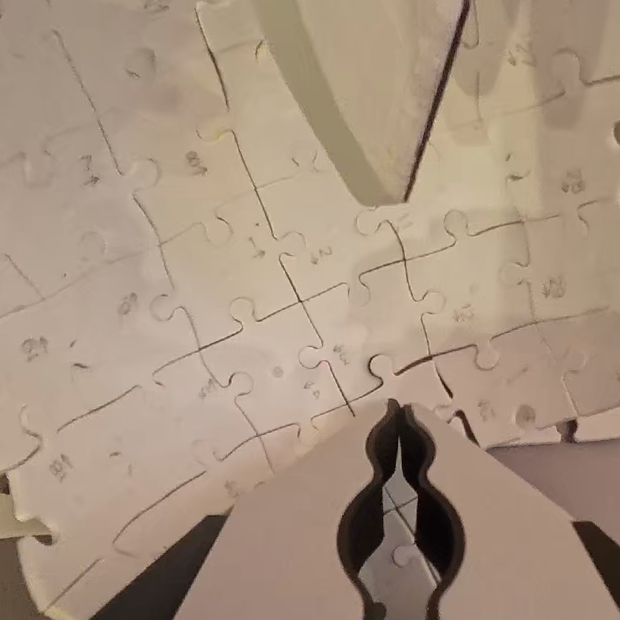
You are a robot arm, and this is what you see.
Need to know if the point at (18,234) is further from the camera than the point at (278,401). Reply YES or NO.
NO
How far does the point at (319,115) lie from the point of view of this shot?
7.7 cm
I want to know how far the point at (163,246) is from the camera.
12.6 cm
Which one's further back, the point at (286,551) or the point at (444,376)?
The point at (444,376)
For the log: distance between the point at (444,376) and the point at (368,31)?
8.9 cm
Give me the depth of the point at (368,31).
7.0 cm
